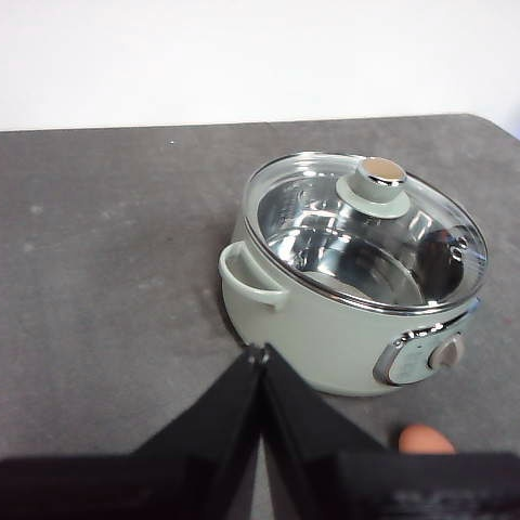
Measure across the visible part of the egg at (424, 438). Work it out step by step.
Actual span ≈ 3.9 cm
Opposite edges: (399, 438), (445, 438)
Span in pixels = 445 − 399 = 46 px
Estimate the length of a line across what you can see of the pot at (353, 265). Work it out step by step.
Actual span ≈ 21.8 cm
Opposite edges: (231, 239), (473, 309)
Span in pixels = √((473 − 231)² + (309 − 239)²) = 252 px
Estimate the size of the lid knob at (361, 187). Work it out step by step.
Actual span ≈ 5.8 cm
Opposite edges: (336, 187), (402, 187)
Span in pixels = 402 − 336 = 66 px
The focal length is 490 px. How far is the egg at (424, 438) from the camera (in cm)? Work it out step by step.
Depth = focal length × actual span / span in pixels = 490 × 3.9 / 46 = 41.5 cm
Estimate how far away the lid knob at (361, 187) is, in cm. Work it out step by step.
Depth = focal length × actual span / span in pixels = 490 × 5.8 / 66 = 43.1 cm
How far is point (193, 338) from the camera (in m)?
0.501
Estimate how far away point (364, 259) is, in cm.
56.4
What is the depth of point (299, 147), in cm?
84.9
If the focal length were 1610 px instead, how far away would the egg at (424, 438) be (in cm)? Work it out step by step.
Depth = focal length × actual span / span in pixels = 1610 × 3.9 / 46 = 136.5 cm
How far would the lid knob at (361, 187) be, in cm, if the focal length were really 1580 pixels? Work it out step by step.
Depth = focal length × actual span / span in pixels = 1580 × 5.8 / 66 = 138.8 cm
